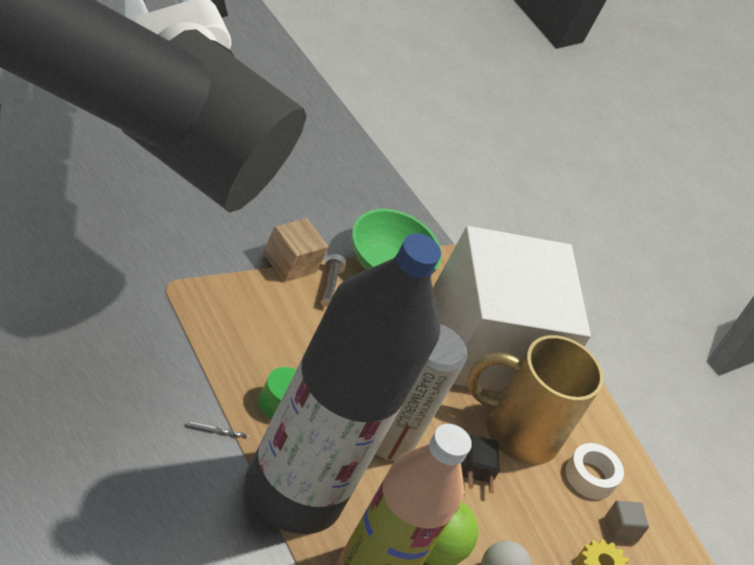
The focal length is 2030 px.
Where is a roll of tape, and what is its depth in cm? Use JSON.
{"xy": [589, 481], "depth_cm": 181.3}
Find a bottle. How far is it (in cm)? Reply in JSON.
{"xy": [411, 504], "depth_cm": 157.4}
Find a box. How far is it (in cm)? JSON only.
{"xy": [508, 298], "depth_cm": 182.3}
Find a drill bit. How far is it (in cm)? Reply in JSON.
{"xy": [216, 428], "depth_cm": 172.7}
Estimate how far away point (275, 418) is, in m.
1.644
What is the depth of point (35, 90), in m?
1.934
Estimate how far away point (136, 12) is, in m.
1.835
